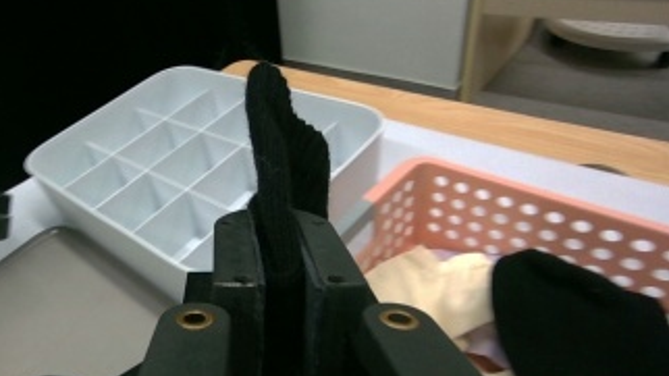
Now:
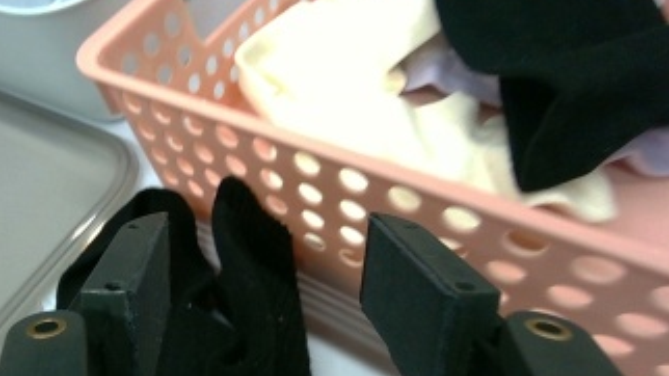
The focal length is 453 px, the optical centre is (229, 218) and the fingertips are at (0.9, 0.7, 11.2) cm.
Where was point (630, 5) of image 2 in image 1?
[654, 341]
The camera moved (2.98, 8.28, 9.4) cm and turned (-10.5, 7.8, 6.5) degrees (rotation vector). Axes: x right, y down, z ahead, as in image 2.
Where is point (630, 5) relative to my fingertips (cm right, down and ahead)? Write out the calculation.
In image 1: (654, 341)
Lens distortion: small
Corrected for the turn = (654, 341) rotated by (10.5, -7.8, -6.5) degrees = (549, 208)
Parallax in y = 208 − 5 = 203 px
Pixels from centre = 208 − 218 = -10 px
Depth = (focal length × move down − pixels from centre × move ahead) ÷ parallax = (453 × 8.28 − (-10) × 9.4) ÷ 203 = (3750.84 − (-94)) ÷ 203 = 3844.84 ÷ 203 = 18.9 cm
Right of the camera ≈ 16.9 cm
Down from the camera ≈ -9.0 cm
From the fingertips = (right, down, depth) − fingertips = (16.9, -9.0, 18.9) − (0.9, 0.7, 11.2) = (16.0, -9.7, 7.7) cm
If I closed now, would that point be between the fingertips? no
